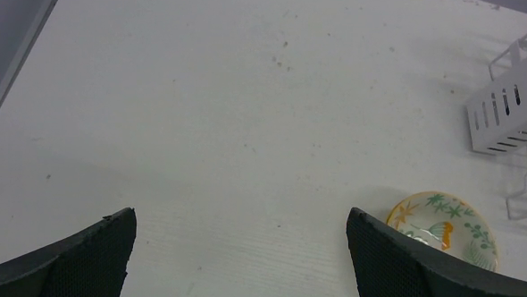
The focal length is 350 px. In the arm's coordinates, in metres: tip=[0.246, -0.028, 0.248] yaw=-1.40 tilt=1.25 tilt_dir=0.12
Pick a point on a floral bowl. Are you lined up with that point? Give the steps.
Floral bowl: pixel (436, 219)
Going straight down, the gripper lands at: (213, 286)
Error right in the image ≈ 0.246 m
Error up in the image ≈ 0.071 m
Image right, in the arm's axes = (cos(yaw), sin(yaw)) = (cos(-1.40), sin(-1.40)) = (0.170, -0.985)
Image up, in the arm's axes = (-sin(yaw), cos(yaw)) = (0.985, 0.170)
Move = error right × image right + error up × image up = 0.246 × (0.170, -0.985) + 0.071 × (0.985, 0.170) = (0.112, -0.230) m
Goal = tip + move = (0.246, -0.028) + (0.112, -0.230) = (0.358, -0.258) m
Distance to move = √(0.112² + (-0.230)²) = 0.256 m
Lined up (within 0.02 m)? 0.256 ≥ 0.02, so no
